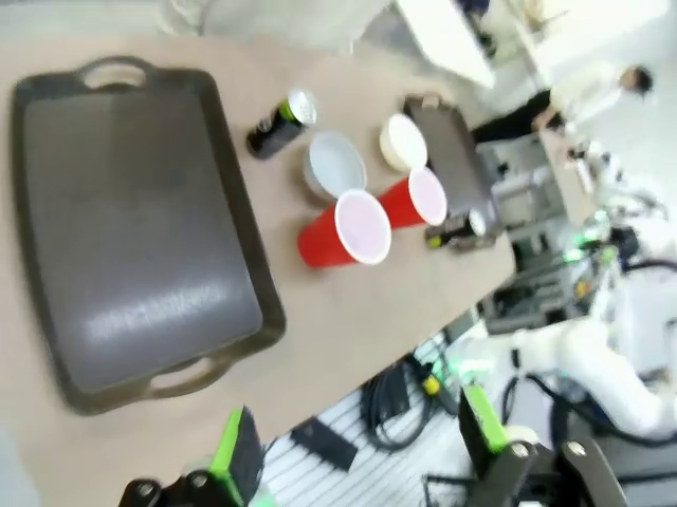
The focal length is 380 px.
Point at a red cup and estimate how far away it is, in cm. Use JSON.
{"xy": [351, 232], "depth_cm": 50.9}
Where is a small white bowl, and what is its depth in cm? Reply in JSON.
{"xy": [334, 171], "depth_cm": 60.5}
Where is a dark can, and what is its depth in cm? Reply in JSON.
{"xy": [294, 113], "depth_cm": 44.5}
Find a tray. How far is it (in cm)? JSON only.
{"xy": [151, 284], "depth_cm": 39.1}
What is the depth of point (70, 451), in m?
0.284
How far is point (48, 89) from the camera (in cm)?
32.9
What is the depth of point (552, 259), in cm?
251.9
